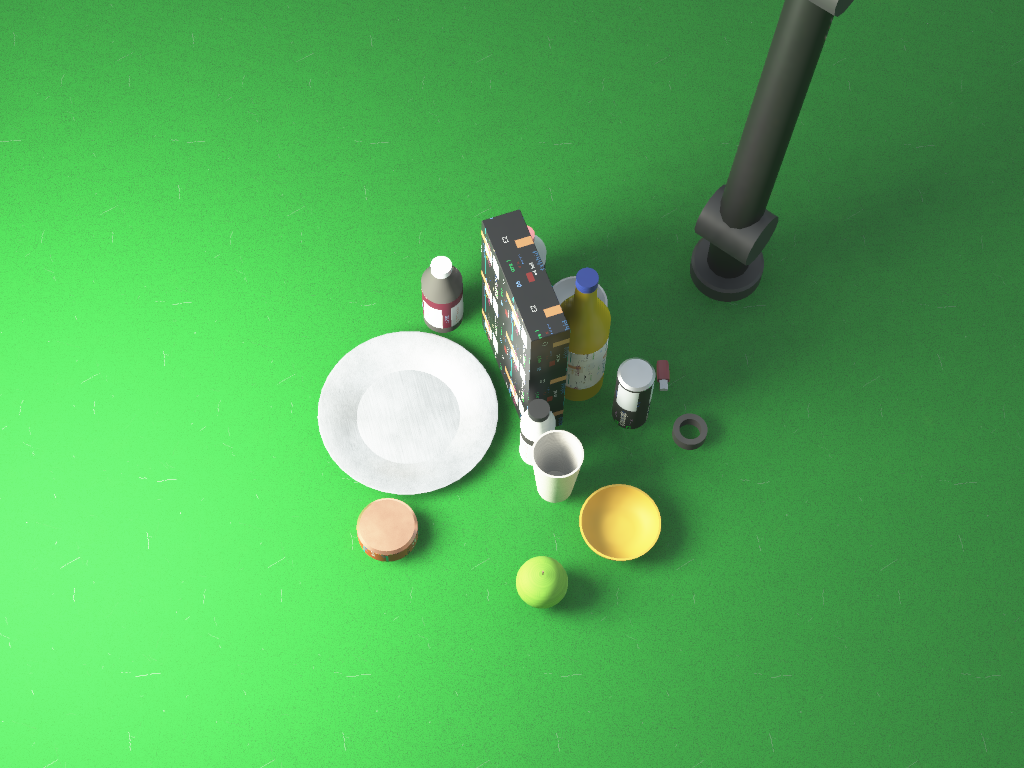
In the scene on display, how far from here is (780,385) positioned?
2708 millimetres

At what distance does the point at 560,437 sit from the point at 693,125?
633mm

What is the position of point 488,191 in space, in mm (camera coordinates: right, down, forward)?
(-36, -297, 2848)

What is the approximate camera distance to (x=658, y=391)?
270.2 cm

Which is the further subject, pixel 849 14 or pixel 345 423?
pixel 849 14

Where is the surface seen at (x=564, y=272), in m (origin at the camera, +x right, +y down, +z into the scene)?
(0.079, -0.168, 2.787)

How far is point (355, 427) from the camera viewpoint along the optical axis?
2665mm

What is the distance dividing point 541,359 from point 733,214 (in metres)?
0.373

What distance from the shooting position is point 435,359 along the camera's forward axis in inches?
106.60

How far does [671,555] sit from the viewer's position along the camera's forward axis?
8.498 ft

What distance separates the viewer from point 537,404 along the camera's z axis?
2.532 metres

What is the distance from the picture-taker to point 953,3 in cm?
301.6

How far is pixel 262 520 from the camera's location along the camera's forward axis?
8.548 feet

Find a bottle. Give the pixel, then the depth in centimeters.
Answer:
[586, 337], 252.0 centimeters

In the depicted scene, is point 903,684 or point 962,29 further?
point 962,29

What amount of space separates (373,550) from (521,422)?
27.1cm

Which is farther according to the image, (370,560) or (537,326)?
(370,560)

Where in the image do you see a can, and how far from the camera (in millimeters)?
(633, 393), 2563 millimeters

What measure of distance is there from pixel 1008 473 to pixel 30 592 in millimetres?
1392
